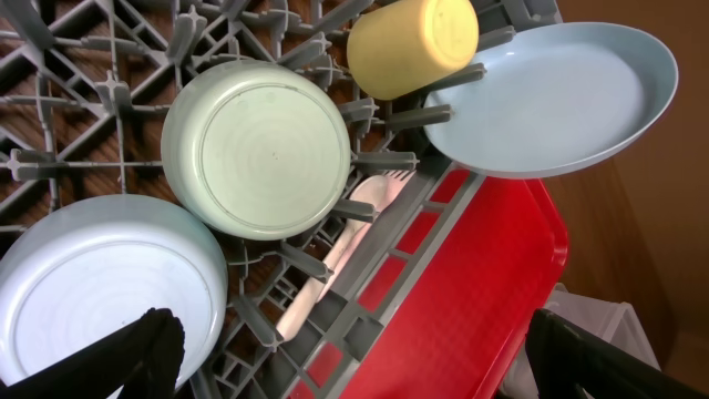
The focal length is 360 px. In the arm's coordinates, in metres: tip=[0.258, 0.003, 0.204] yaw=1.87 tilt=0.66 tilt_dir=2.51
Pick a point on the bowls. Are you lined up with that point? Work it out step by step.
Bowls: pixel (99, 283)
Where the gripper would land if it went straight down: (212, 227)
Offset right in the picture ≈ -0.064 m
Offset up in the picture ≈ -0.011 m
Picture right, in the arm's axes = (cos(yaw), sin(yaw)) = (cos(1.87), sin(1.87)) = (-0.295, 0.956)
Picture up, in the arm's axes = (-sin(yaw), cos(yaw)) = (-0.956, -0.295)
Move = offset right × picture right + offset up × picture up = -0.064 × (-0.295, 0.956) + (-0.011) × (-0.956, -0.295) = (0.029, -0.058) m
Target = tip + move = (0.258, 0.003) + (0.029, -0.058) = (0.287, -0.055) m
Distance to move = √(0.029² + (-0.058)²) = 0.065 m
Lined up (within 0.02 m)? 0.065 ≥ 0.02, so no
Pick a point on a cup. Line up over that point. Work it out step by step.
Cup: pixel (411, 45)
Where the gripper would land if it went straight down: (212, 227)
Offset right in the picture ≈ 0.119 m
Offset up in the picture ≈ 0.130 m
Picture right, in the arm's axes = (cos(yaw), sin(yaw)) = (cos(1.87), sin(1.87)) = (-0.295, 0.956)
Picture up, in the arm's axes = (-sin(yaw), cos(yaw)) = (-0.956, -0.295)
Move = offset right × picture right + offset up × picture up = 0.119 × (-0.295, 0.956) + 0.130 × (-0.956, -0.295) = (-0.159, 0.075) m
Target = tip + move = (0.258, 0.003) + (-0.159, 0.075) = (0.099, 0.078) m
Distance to move = √((-0.159)² + 0.075²) = 0.176 m
Already lined up (within 0.02 m)? 0.176 ≥ 0.02, so no
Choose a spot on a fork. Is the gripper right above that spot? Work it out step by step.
Fork: pixel (392, 188)
Where the gripper would land if it went straight down: (212, 227)
Offset right in the picture ≈ 0.153 m
Offset up in the picture ≈ 0.027 m
Picture right, in the arm's axes = (cos(yaw), sin(yaw)) = (cos(1.87), sin(1.87)) = (-0.295, 0.956)
Picture up, in the arm's axes = (-sin(yaw), cos(yaw)) = (-0.956, -0.295)
Move = offset right × picture right + offset up × picture up = 0.153 × (-0.295, 0.956) + 0.027 × (-0.956, -0.295) = (-0.071, 0.138) m
Target = tip + move = (0.258, 0.003) + (-0.071, 0.138) = (0.187, 0.141) m
Distance to move = √((-0.071)² + 0.138²) = 0.155 m
Lined up (within 0.02 m)? 0.155 ≥ 0.02, so no
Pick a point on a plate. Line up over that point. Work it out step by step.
Plate: pixel (555, 100)
Where the gripper would land if it went straight down: (212, 227)
Offset right in the picture ≈ 0.263 m
Offset up in the picture ≈ 0.105 m
Picture right, in the arm's axes = (cos(yaw), sin(yaw)) = (cos(1.87), sin(1.87)) = (-0.295, 0.956)
Picture up, in the arm's axes = (-sin(yaw), cos(yaw)) = (-0.956, -0.295)
Move = offset right × picture right + offset up × picture up = 0.263 × (-0.295, 0.956) + 0.105 × (-0.956, -0.295) = (-0.178, 0.220) m
Target = tip + move = (0.258, 0.003) + (-0.178, 0.220) = (0.080, 0.223) m
Distance to move = √((-0.178)² + 0.220²) = 0.283 m
Already lined up (within 0.02 m)? 0.283 ≥ 0.02, so no
